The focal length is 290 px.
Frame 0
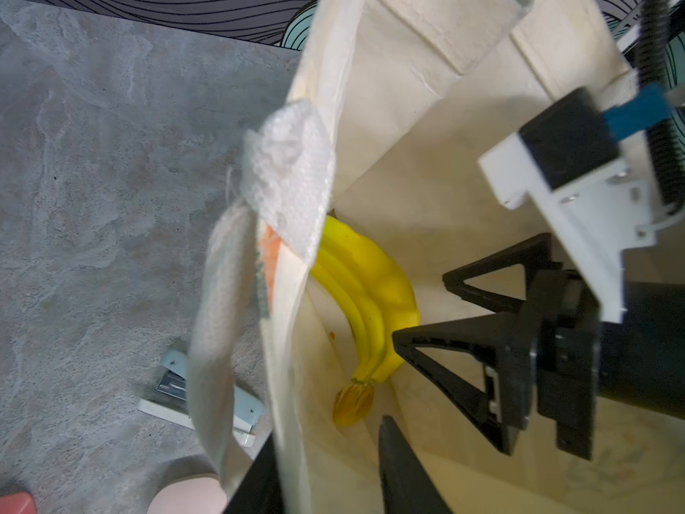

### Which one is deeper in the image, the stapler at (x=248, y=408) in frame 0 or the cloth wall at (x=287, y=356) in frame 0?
the stapler

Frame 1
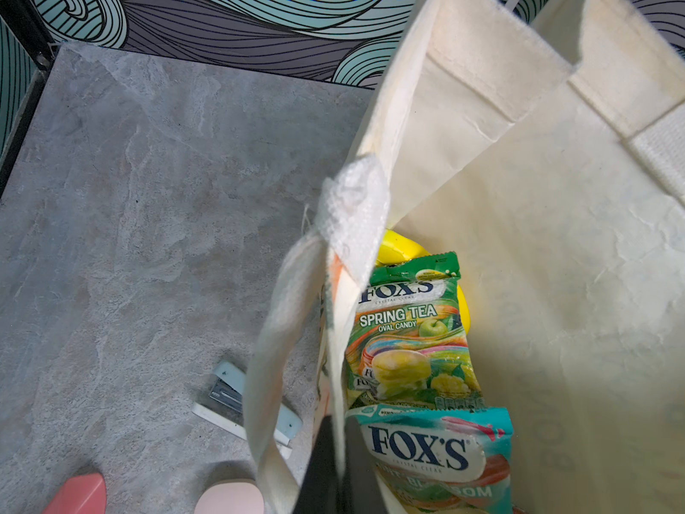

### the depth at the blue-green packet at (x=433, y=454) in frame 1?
0.206 metres

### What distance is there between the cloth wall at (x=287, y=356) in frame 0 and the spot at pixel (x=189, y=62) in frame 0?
0.492 metres

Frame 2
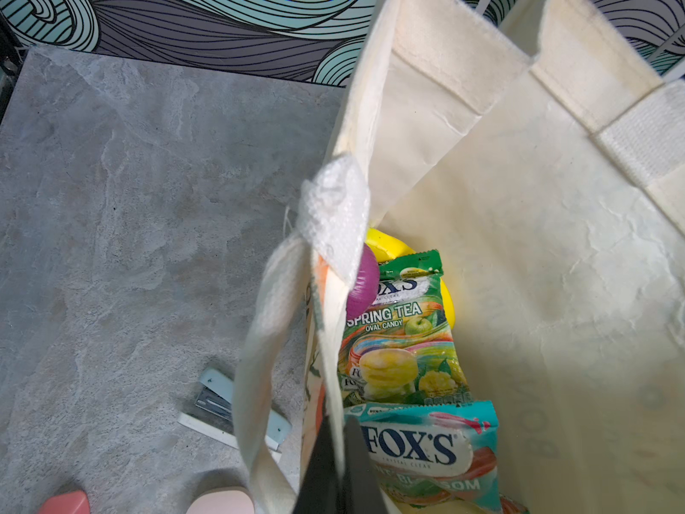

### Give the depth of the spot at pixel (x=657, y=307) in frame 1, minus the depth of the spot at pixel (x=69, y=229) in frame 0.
-0.103 metres

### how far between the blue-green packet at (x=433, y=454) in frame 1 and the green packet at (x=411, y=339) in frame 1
0.084 metres

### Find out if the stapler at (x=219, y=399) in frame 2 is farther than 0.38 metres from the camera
nope

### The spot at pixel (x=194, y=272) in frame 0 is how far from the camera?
0.313 metres

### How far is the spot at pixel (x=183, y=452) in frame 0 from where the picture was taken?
0.254 metres

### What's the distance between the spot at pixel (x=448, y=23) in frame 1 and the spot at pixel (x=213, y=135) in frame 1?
0.386 metres

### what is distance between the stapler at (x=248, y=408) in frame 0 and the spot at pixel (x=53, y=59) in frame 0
0.460 metres

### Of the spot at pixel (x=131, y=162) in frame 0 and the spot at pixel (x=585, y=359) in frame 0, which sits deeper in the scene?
the spot at pixel (x=131, y=162) in frame 0

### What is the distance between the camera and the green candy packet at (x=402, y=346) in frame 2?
0.257 metres

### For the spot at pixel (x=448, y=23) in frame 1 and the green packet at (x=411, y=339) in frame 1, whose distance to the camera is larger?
the green packet at (x=411, y=339) in frame 1

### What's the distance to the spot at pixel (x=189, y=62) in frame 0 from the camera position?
0.414 metres

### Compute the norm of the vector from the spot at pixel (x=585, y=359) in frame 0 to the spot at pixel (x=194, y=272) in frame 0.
0.327 metres

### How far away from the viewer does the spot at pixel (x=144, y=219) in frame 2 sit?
0.348 metres

